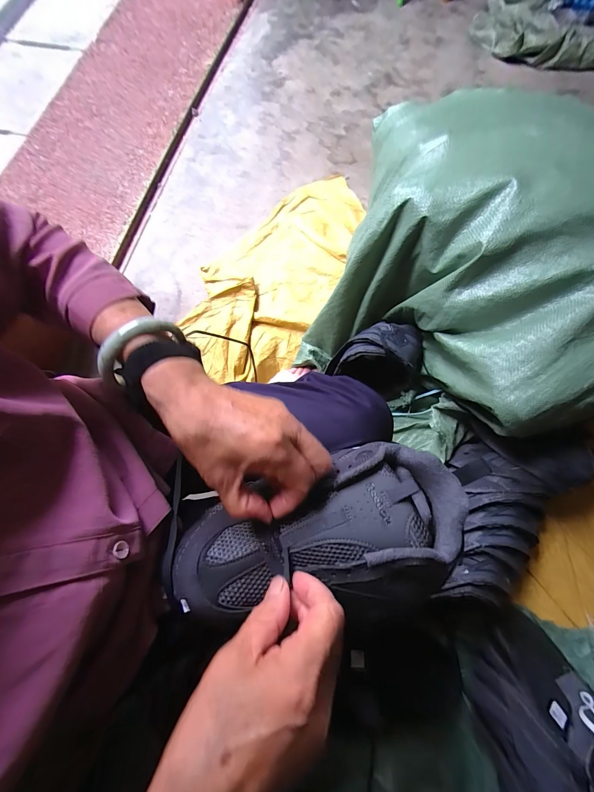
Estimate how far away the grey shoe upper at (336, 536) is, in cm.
27.4
